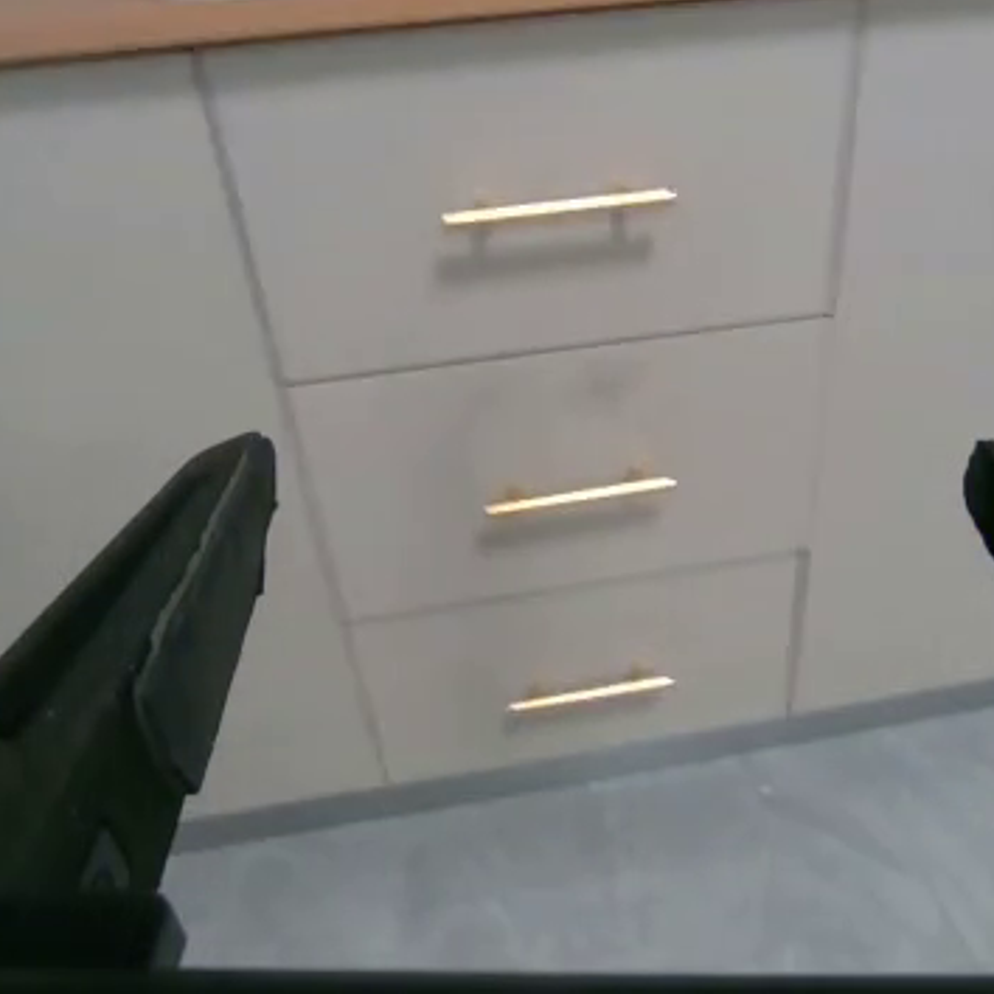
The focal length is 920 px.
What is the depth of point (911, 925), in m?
0.838
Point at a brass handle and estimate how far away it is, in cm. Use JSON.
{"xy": [630, 197], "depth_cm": 58.0}
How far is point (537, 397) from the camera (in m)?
0.658
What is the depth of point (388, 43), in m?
0.515
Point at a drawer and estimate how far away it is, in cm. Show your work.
Pixel: (686, 99)
Opposite edges: (245, 218), (836, 152)
Span in pixels = sqrt((836 - 245)^2 + (218 - 152)^2) = 595 px
Actual span ≈ 37.6 cm
Depth = focal length * actual span / span in pixels = 920 * 37.6 / 595 = 58.1 cm
